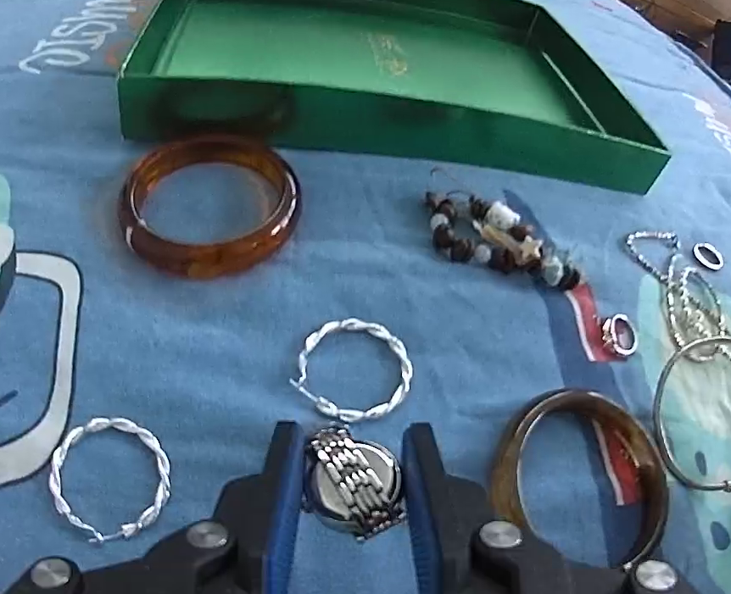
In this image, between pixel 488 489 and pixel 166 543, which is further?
pixel 488 489

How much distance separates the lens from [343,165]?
239 mm

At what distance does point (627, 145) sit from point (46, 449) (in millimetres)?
305

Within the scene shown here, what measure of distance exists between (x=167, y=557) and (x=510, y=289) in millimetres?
177

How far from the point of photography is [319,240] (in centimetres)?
21.0

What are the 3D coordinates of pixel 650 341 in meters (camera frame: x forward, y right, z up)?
(0.218, 0.134, -0.021)

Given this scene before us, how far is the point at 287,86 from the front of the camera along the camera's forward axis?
211mm

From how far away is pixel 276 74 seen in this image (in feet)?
0.908

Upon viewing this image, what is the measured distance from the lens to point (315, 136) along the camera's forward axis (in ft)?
0.767

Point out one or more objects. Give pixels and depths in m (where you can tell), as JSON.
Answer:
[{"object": "green tray", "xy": [387, 123], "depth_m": 0.233}, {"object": "silver watch", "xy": [356, 483], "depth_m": 0.116}, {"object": "beaded bracelet", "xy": [498, 241]}, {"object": "amber bangle", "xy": [209, 216]}]

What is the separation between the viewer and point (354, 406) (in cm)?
17.2

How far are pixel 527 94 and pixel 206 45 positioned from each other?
0.215 metres

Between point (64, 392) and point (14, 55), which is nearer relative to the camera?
point (64, 392)

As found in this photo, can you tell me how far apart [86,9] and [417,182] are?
28.9 centimetres

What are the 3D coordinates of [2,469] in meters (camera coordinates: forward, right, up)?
(0.132, -0.117, -0.056)

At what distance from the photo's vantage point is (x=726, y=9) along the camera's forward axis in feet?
4.467

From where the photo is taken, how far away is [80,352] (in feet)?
0.531

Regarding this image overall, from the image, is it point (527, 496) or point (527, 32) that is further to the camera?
point (527, 32)
